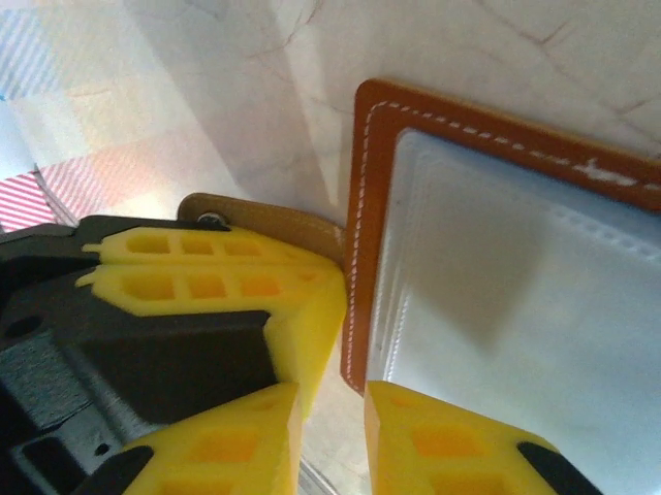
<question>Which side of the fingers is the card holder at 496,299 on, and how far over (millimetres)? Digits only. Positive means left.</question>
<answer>-29</answer>
